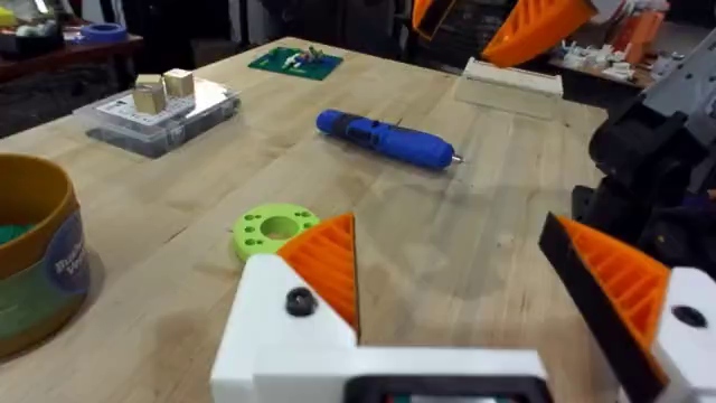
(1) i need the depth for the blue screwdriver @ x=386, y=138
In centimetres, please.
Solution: Approximately 56.4 centimetres
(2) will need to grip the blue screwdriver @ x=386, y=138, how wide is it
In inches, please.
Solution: Approximately 1.7 inches
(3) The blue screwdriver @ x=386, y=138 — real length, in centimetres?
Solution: Approximately 22.1 centimetres
